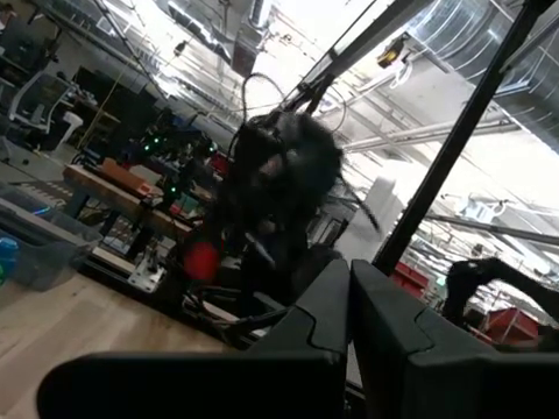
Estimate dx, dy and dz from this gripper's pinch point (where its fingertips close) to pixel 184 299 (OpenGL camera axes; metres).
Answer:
(-0.209, -0.161, -0.669)

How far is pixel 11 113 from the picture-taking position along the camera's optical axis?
4498 mm

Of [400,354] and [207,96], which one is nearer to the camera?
[400,354]

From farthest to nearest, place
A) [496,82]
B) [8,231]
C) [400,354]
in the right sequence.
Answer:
[496,82] → [8,231] → [400,354]

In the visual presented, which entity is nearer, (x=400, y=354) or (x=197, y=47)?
(x=400, y=354)

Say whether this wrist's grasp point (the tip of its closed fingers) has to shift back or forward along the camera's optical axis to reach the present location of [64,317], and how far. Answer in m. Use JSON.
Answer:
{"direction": "forward", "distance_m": 0.450}

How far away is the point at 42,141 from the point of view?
4.983 metres

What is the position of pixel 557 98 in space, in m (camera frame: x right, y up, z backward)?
(1.991, 0.801, -2.507)

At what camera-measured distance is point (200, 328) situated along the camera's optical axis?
0.759 meters

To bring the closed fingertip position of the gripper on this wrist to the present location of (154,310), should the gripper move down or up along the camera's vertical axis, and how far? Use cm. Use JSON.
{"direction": "down", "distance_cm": 17.1}

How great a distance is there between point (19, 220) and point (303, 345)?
808 mm

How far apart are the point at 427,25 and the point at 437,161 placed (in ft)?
6.899

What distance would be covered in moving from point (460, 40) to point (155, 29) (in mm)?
4292

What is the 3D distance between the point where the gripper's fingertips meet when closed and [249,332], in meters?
0.717

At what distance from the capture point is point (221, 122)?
5.569 m

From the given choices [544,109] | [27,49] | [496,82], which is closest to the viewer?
[496,82]

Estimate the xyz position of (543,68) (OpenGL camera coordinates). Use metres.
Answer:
(1.831, 0.987, -2.439)

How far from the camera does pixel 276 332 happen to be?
6.5 centimetres

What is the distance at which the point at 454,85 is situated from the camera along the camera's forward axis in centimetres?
346.2

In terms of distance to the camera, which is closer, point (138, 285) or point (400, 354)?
point (400, 354)

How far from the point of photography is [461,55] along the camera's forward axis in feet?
8.355

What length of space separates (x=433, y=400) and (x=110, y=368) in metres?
0.040

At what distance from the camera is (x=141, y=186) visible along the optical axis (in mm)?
1919

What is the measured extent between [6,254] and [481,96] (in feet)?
3.005

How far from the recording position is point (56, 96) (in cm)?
476.1

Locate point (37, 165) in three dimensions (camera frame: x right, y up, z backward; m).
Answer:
(-2.843, 0.516, -4.735)

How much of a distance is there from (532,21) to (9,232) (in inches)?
45.00
